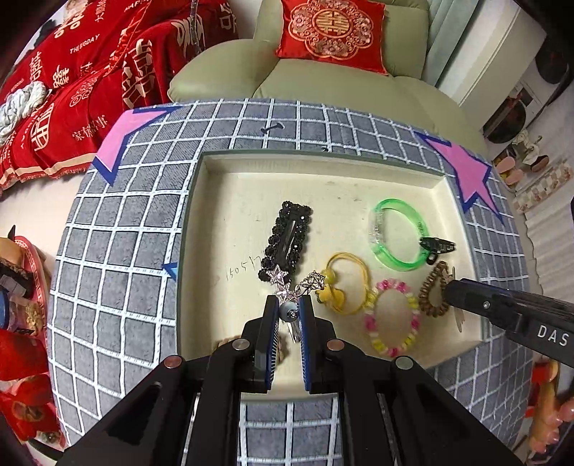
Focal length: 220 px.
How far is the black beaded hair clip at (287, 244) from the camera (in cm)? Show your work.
Physical span ≈ 3.1 cm
Opposite edges: (268, 238), (302, 249)
Apparent span = √((302 - 268)² + (249 - 238)²) = 36 px
Depth = focal length × physical span / apparent span = 220 × 3.1 / 36 = 18.9 cm
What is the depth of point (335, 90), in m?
0.48
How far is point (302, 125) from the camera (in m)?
0.27
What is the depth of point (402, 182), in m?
0.25
